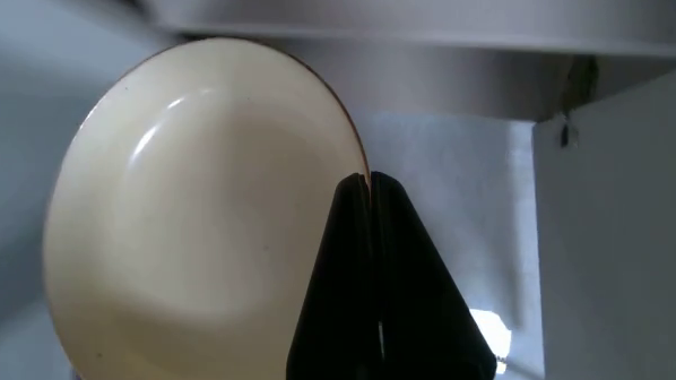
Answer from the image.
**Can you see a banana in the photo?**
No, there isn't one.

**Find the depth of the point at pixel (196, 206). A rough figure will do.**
Maybe 8 inches.

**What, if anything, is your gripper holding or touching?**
It appears to be gripping the rim of a round, cream-coloured dish.

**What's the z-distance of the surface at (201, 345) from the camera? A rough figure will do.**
Roughly 7 inches.

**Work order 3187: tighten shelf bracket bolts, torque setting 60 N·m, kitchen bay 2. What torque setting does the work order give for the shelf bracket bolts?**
60 N·m

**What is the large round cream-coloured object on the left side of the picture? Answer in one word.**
Plate

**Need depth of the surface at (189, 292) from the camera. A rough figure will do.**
It's 8 inches away.

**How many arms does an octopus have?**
An octopus has eight arms.

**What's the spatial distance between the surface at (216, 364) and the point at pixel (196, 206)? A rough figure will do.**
Around 3 inches.

